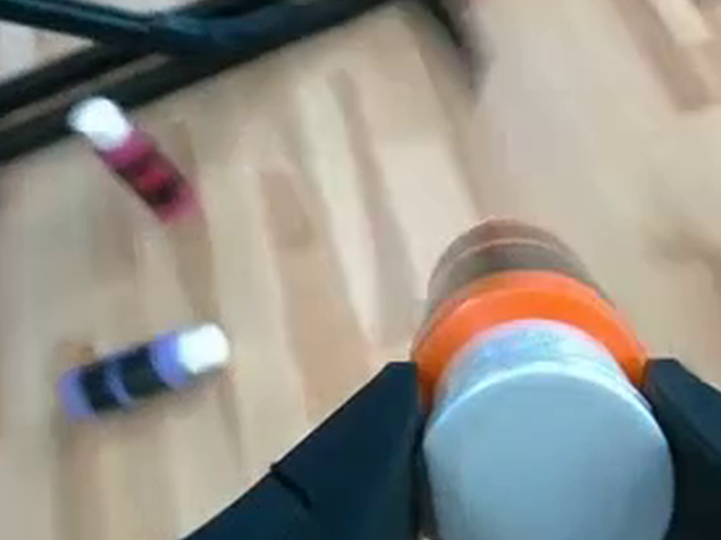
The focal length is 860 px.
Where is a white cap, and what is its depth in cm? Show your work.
Pixel: (549, 462)
Edges: (429, 481), (666, 449)
Apparent size = sqrt((666 - 429)^2 + (481 - 449)^2) = 239 px
Actual size ≈ 2.4 cm
Distance from the camera = focal length * actual size / apparent size = 860 * 2.4 / 239 = 8.6 cm
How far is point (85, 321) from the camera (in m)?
0.586
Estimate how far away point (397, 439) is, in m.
0.083
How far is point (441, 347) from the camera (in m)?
0.107
